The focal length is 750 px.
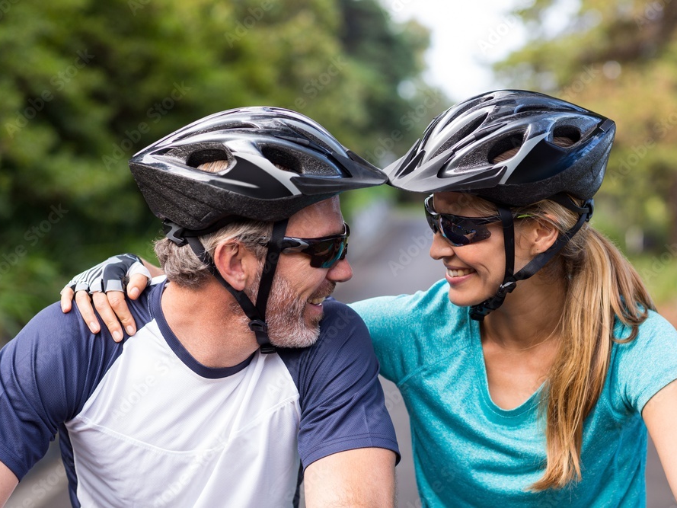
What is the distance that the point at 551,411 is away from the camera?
2.71 meters

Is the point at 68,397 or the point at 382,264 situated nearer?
the point at 68,397

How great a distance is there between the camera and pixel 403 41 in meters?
46.6

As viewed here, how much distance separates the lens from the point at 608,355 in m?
2.64

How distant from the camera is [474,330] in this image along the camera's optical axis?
298 centimetres

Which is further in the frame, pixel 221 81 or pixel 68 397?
pixel 221 81

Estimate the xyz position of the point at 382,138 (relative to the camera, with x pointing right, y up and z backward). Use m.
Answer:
(2.53, 6.57, -43.07)

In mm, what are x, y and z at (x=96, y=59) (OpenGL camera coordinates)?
(-3714, 2990, -11603)

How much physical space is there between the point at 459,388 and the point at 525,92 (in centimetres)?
120

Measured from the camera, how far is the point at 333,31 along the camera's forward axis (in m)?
31.9

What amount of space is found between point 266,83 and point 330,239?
15.5 meters

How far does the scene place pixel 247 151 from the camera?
2597 mm

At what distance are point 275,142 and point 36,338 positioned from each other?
1.05 m

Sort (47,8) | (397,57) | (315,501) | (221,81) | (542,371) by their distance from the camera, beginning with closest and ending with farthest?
(315,501) < (542,371) < (47,8) < (221,81) < (397,57)

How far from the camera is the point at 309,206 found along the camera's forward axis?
2704mm

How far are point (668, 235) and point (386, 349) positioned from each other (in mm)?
18281

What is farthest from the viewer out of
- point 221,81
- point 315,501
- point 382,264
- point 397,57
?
point 397,57

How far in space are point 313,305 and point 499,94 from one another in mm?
1124

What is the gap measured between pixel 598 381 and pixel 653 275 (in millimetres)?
13989

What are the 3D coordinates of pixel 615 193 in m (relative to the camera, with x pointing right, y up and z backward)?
(6.52, 1.43, -17.67)

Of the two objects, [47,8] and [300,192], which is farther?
[47,8]

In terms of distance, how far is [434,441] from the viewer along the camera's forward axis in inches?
115

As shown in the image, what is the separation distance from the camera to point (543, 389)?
9.09 ft
